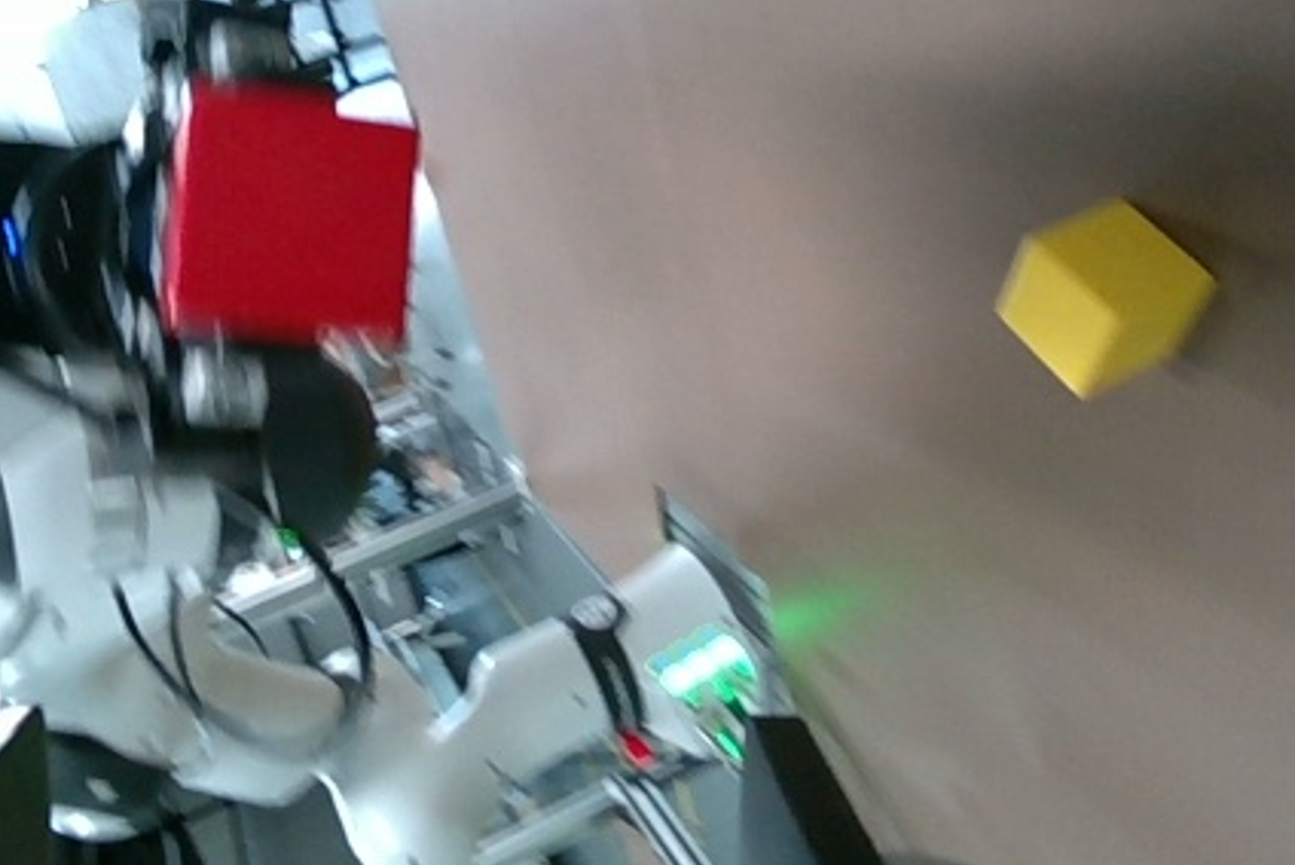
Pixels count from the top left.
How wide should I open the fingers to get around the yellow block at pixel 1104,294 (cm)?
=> 7.6
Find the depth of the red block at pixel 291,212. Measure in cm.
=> 25.9
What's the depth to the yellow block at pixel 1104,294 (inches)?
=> 17.7
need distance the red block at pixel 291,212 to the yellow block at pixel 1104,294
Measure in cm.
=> 33.8
